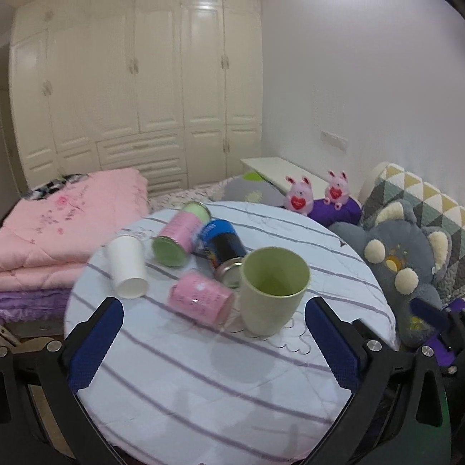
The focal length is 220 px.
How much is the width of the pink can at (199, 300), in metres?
Around 0.056 metres.
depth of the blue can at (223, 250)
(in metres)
Around 0.331 metres.
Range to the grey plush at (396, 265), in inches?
Around 22.6 inches.
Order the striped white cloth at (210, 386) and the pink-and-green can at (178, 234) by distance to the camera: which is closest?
The striped white cloth.
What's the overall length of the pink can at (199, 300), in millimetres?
Around 81 millimetres.
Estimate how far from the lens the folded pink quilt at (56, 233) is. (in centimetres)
Around 75.4 centimetres.
